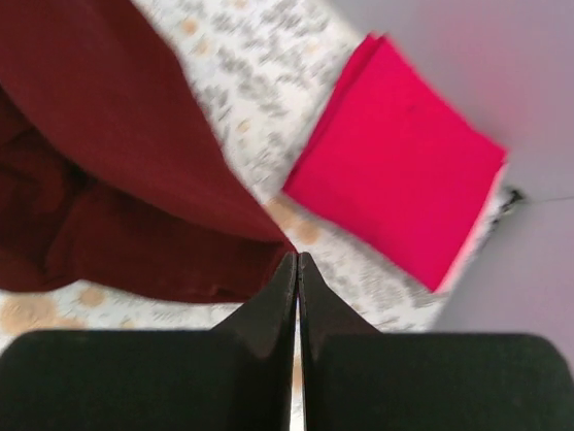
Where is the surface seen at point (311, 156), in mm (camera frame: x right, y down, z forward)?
(26, -62, 424)

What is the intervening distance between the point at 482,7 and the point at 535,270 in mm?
319

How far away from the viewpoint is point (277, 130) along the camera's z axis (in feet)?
1.560

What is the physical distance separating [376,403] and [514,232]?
0.635 meters

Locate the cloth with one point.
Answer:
[105,132]

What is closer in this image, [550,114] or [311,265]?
[311,265]

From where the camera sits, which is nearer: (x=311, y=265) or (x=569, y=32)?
(x=311, y=265)

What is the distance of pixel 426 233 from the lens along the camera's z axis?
46.8 cm

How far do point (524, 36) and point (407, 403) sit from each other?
0.476 meters

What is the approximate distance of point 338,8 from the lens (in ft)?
1.711

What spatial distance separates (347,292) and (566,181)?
32.7 cm

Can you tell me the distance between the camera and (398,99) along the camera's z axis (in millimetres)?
469

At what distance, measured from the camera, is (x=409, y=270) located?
1.532 ft

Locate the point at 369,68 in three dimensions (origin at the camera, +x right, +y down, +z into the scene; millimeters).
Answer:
(93, -166, 452)

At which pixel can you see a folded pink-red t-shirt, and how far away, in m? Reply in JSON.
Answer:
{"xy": [399, 162], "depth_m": 0.464}

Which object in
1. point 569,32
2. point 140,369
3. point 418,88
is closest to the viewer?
point 140,369

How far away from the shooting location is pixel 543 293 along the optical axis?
18.31 inches

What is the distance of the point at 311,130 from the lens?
0.489 meters

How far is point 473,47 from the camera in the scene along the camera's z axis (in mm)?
445
